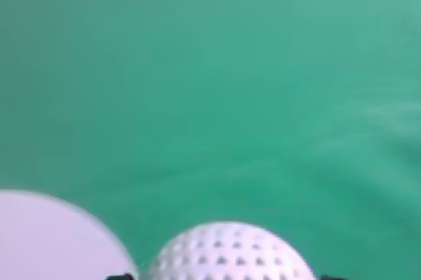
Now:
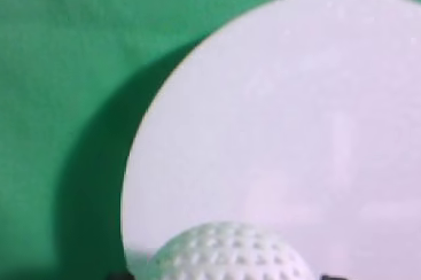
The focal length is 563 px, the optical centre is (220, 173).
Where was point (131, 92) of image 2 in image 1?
out of view
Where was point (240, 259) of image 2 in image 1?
moved
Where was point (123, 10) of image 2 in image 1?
out of view
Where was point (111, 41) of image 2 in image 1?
out of view
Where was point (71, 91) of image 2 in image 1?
out of view
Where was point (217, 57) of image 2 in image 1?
out of view
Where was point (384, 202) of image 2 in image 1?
out of view
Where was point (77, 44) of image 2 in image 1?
out of view
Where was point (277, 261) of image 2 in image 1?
moved
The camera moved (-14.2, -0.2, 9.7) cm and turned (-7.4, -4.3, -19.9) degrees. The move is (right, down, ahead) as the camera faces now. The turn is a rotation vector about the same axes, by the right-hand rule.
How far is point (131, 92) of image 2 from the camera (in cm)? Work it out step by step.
Same point in image 1: out of view, so can't triangulate
Depth ≈ 16.5 cm
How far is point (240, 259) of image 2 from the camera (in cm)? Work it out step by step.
Same point in image 1: it moved, so can't triangulate
Depth ≈ 10.4 cm
